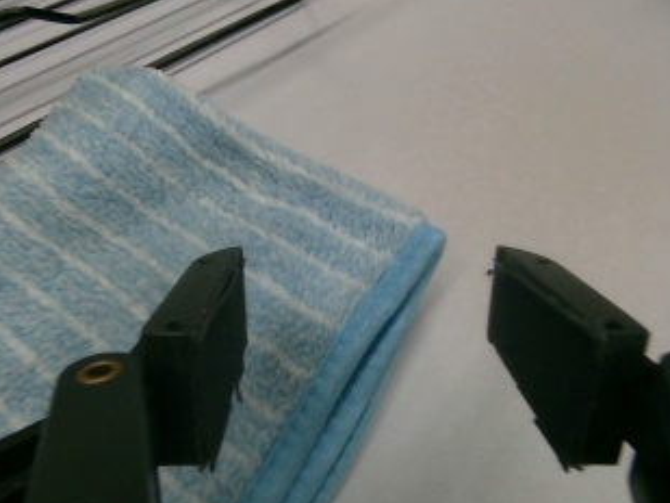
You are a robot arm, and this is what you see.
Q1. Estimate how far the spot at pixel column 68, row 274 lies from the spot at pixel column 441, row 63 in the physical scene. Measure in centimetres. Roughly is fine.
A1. 19 cm.

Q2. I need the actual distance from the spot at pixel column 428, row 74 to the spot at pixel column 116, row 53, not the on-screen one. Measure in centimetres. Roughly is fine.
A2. 15 cm.

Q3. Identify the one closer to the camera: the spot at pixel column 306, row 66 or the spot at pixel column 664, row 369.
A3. The spot at pixel column 664, row 369.

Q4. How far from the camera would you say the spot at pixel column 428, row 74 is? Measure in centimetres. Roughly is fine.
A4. 23 cm.

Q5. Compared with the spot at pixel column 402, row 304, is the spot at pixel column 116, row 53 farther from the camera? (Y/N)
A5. Y.

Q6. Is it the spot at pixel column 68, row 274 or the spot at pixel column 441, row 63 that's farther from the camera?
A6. The spot at pixel column 441, row 63.

